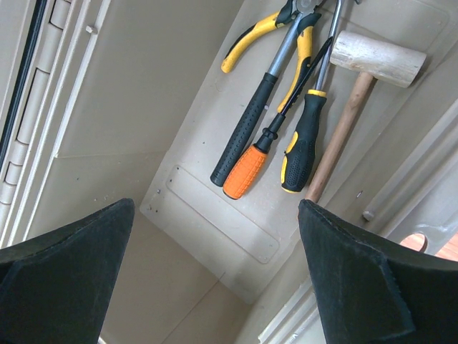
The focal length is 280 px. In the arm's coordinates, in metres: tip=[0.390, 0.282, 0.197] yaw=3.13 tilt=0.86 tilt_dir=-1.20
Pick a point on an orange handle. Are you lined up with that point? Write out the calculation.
Orange handle: pixel (245, 171)
Spot straight below the gripper: (278, 177)
Offset right in the image ≈ -0.035 m
Offset up in the image ≈ 0.005 m
Image right, in the arm's axes = (cos(yaw), sin(yaw)) = (cos(3.13), sin(3.13)) = (-1.000, 0.012)
Image up, in the arm's axes = (-sin(yaw), cos(yaw)) = (-0.012, -1.000)
Move = offset right × image right + offset up × image up = -0.035 × (-1.000, 0.012) + 0.005 × (-0.012, -1.000) = (0.035, -0.005) m
New position = tip + move = (0.390, 0.282) + (0.035, -0.005) = (0.425, 0.277) m
Distance to move = √(0.035² + (-0.005)²) = 0.035 m
Lined up (within 0.02 m)? 0.035 ≥ 0.02, so no
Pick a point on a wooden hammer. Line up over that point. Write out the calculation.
Wooden hammer: pixel (388, 62)
Spot straight below the gripper: (278, 177)
Offset right in the image ≈ 0.094 m
Offset up in the image ≈ 0.102 m
Image right, in the arm's axes = (cos(yaw), sin(yaw)) = (cos(3.13), sin(3.13)) = (-1.000, 0.012)
Image up, in the arm's axes = (-sin(yaw), cos(yaw)) = (-0.012, -1.000)
Move = offset right × image right + offset up × image up = 0.094 × (-1.000, 0.012) + 0.102 × (-0.012, -1.000) = (-0.095, -0.101) m
New position = tip + move = (0.390, 0.282) + (-0.095, -0.101) = (0.295, 0.181) m
Distance to move = √((-0.095)² + (-0.101)²) = 0.139 m
Lined up to begin with (within 0.02 m)? 0.139 ≥ 0.02, so no
